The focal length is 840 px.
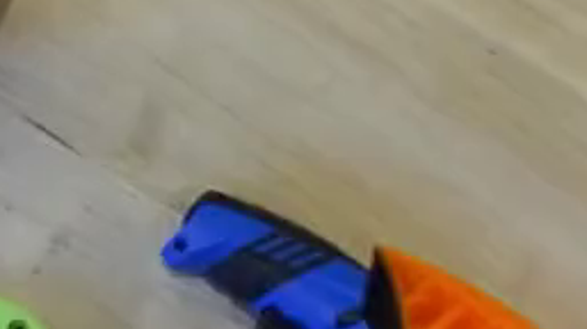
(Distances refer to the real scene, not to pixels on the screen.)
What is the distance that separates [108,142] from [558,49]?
25.8cm

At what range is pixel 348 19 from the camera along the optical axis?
47.8 cm

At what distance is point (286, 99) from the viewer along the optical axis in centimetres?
45.2

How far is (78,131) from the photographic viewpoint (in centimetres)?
41.6

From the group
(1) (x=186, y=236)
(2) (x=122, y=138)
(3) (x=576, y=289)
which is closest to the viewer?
(1) (x=186, y=236)

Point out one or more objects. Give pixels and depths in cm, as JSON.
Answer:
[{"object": "blue screwdriver", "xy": [286, 277], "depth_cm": 38.2}]

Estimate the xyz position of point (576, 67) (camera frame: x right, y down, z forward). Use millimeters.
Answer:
(154, -52, 504)

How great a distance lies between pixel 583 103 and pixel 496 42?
0.06 meters

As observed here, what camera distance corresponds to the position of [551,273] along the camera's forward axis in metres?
0.46

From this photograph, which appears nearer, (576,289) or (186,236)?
(186,236)

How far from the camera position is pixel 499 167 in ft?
1.54

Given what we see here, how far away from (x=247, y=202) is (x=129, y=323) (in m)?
0.09

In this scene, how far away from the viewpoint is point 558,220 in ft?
1.54

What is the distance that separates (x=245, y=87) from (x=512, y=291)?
0.17 m

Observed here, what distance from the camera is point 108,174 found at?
16.25 inches

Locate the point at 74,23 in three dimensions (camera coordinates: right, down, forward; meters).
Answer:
(-0.115, -0.075, 0.435)

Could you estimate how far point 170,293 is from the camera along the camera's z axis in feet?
1.32

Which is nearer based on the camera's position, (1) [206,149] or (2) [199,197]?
(2) [199,197]
